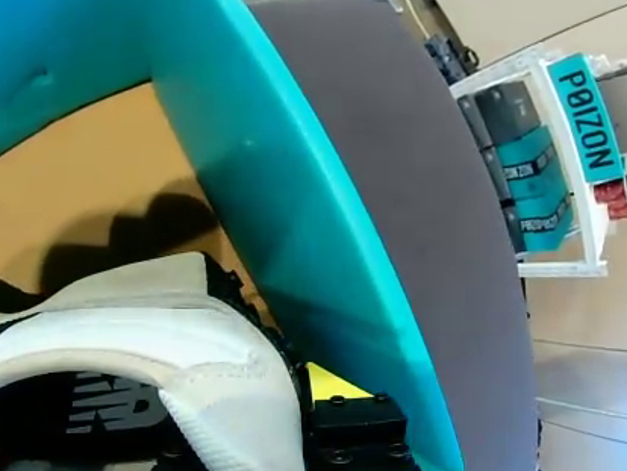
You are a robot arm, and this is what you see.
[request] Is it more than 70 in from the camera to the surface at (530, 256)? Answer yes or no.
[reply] No
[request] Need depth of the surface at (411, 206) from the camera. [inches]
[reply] Along the camera's viewing axis, the surface at (411, 206) is 12 in out.
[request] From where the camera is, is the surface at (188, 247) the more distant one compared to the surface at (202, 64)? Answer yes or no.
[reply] Yes
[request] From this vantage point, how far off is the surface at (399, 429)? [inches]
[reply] The camera sees the surface at (399, 429) at a depth of 3 in.
